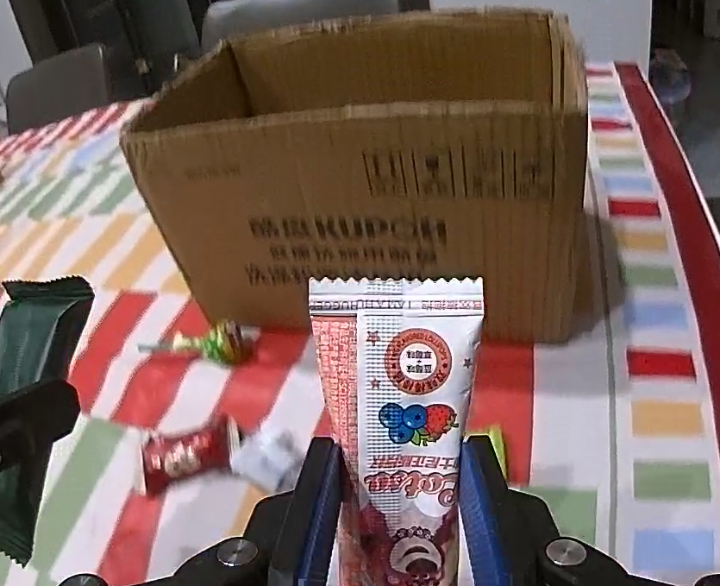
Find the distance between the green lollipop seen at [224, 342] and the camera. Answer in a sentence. The camera depth at the green lollipop seen at [224, 342] is 312 mm.
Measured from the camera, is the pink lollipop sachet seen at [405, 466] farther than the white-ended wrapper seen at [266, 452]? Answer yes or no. No.
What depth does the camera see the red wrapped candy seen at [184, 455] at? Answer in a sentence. From the lens, the red wrapped candy seen at [184, 455] is about 260 mm away.
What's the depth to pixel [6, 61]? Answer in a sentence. The distance from the camera to pixel [6, 61] comes out to 1695 mm.
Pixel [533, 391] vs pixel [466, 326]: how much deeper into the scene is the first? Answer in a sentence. In this image, pixel [533, 391] is behind pixel [466, 326] by roughly 152 mm.
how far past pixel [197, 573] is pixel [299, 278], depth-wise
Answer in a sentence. The distance from the camera to pixel [299, 278] exceeds that to pixel [197, 573] by 218 mm.
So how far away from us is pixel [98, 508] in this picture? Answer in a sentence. Seen from the camera, pixel [98, 508] lies at a depth of 263 mm.
